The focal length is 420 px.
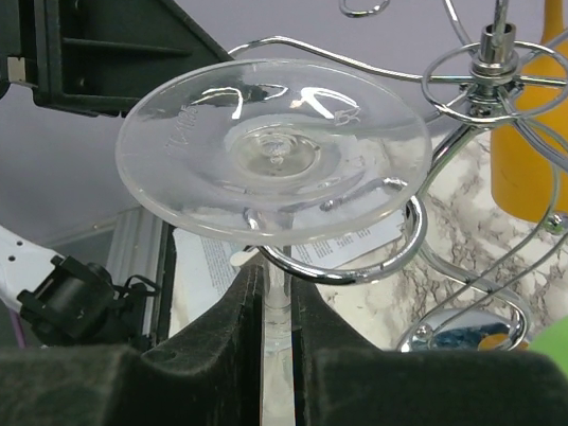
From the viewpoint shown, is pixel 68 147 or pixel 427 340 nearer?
pixel 427 340

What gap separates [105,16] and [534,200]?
282 millimetres

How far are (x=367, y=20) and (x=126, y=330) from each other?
0.53 metres

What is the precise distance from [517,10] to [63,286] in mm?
708

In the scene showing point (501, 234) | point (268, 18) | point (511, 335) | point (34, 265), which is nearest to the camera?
point (511, 335)

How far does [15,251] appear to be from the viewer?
1.392 ft

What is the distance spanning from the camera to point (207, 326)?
8.9cm

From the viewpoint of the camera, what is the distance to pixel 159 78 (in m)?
0.18

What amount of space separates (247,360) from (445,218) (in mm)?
504

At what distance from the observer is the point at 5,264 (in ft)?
1.36

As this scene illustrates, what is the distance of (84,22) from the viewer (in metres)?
0.17

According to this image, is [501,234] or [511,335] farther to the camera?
[501,234]

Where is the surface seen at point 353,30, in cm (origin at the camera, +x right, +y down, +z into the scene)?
(9.9, -26.0, 59.2)

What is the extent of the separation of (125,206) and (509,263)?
616mm

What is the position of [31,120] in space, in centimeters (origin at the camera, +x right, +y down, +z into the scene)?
(-37.5, -13.7, 62.3)

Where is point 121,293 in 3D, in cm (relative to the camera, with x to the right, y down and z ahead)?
(-22.8, 11.2, 58.3)

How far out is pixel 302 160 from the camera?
0.10m

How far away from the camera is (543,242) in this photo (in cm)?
47.2

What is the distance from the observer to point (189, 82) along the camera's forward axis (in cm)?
10.8

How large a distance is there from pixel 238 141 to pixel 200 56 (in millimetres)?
95

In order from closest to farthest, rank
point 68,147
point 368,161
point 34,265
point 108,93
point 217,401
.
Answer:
point 217,401 < point 368,161 < point 108,93 < point 34,265 < point 68,147

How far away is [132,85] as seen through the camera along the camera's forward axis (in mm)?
179

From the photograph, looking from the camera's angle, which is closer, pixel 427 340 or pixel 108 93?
pixel 108 93
